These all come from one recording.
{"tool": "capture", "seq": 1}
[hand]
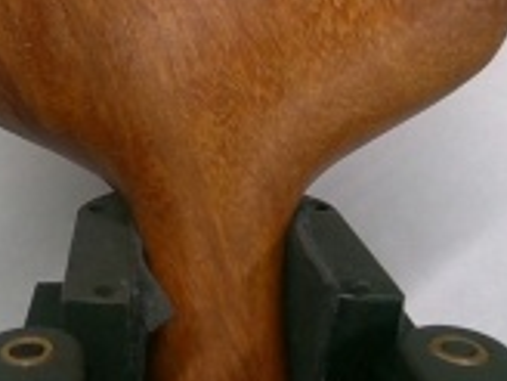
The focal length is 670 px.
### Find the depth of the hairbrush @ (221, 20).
The hairbrush @ (221, 20) lies at roughly 7.9 cm from the camera.

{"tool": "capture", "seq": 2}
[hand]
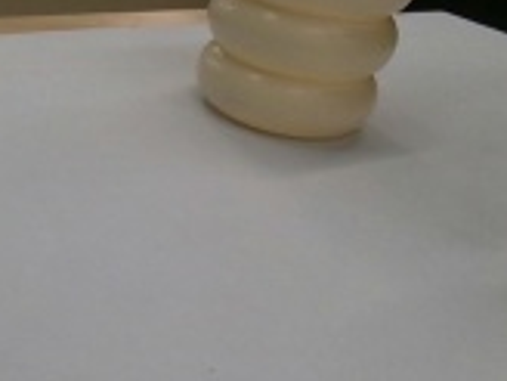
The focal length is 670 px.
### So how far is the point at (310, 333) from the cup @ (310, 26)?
The estimated distance from the cup @ (310, 26) to the point at (310, 333) is 17.5 cm.

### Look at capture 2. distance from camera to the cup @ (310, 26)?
The z-distance from the camera to the cup @ (310, 26) is 35.1 cm.

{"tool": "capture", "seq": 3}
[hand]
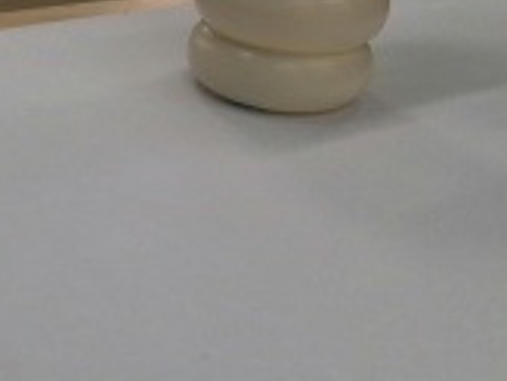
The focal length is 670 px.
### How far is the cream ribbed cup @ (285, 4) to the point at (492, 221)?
The cream ribbed cup @ (285, 4) and the point at (492, 221) sit about 13.9 cm from each other.

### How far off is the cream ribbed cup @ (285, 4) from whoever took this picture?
The z-distance from the camera to the cream ribbed cup @ (285, 4) is 34.2 cm.

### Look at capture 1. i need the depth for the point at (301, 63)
Looking through the camera, the point at (301, 63) is about 8.1 cm away.

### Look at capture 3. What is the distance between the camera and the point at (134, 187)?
The estimated depth of the point at (134, 187) from the camera is 28.5 cm.

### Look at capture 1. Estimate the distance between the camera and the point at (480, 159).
The point at (480, 159) has a depth from the camera of 16.4 cm.

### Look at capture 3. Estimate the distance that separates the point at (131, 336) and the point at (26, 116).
The segment joining the point at (131, 336) and the point at (26, 116) has a length of 16.8 cm.

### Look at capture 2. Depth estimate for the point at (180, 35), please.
Along the camera's viewing axis, the point at (180, 35) is 51.0 cm out.

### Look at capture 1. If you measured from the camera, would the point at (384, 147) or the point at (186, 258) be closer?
Comparing the point at (384, 147) with the point at (186, 258), the nearer to the camera is the point at (186, 258).

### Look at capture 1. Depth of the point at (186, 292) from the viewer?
The distance from the camera to the point at (186, 292) is 7.9 cm.

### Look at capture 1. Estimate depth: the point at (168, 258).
From where the picture was taken, the point at (168, 258) is about 7.9 cm away.

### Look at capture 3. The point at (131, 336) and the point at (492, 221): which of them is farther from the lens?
Of the two, the point at (131, 336) and the point at (492, 221), the farther is the point at (492, 221).

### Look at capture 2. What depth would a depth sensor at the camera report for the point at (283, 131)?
The distance from the camera to the point at (283, 131) comes out to 37.3 cm.

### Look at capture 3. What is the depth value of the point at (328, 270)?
Seen from the camera, the point at (328, 270) lies at a depth of 25.3 cm.

